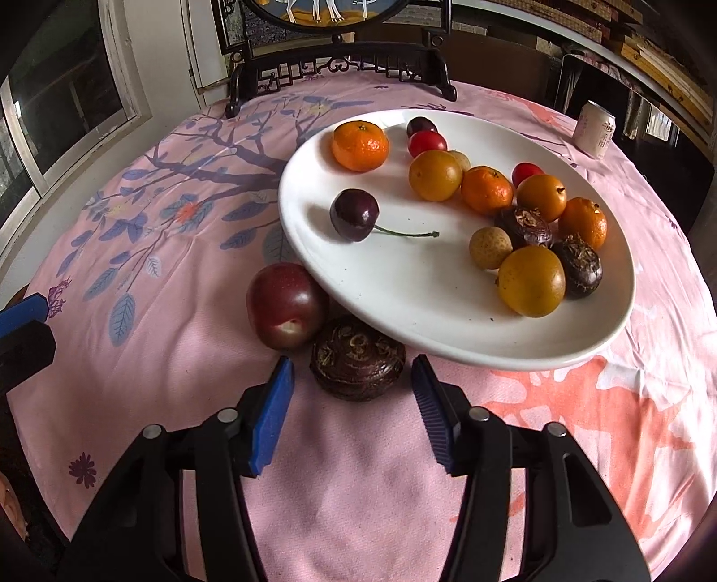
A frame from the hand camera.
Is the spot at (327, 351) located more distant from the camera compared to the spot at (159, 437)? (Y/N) Y.
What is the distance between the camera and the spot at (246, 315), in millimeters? About 142 millimetres.
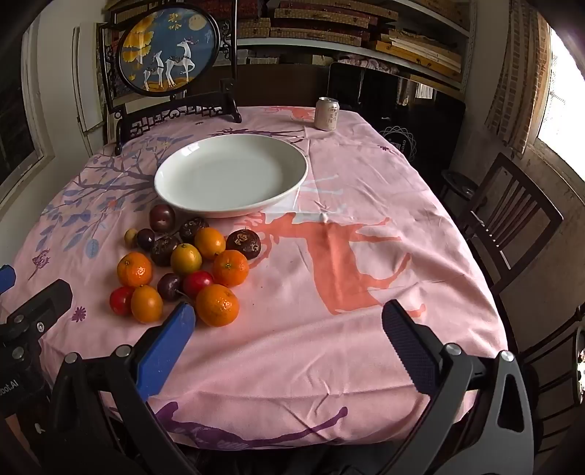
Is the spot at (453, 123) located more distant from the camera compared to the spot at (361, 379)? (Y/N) Y.
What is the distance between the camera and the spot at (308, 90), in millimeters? About 1087 millimetres.
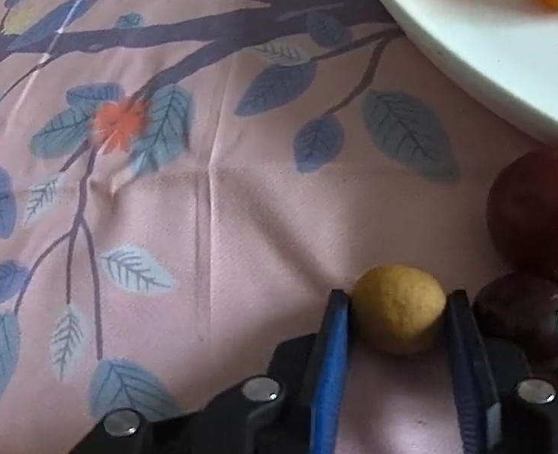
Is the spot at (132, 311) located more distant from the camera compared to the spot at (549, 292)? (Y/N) Y.
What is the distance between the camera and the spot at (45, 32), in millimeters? About 215 millimetres.
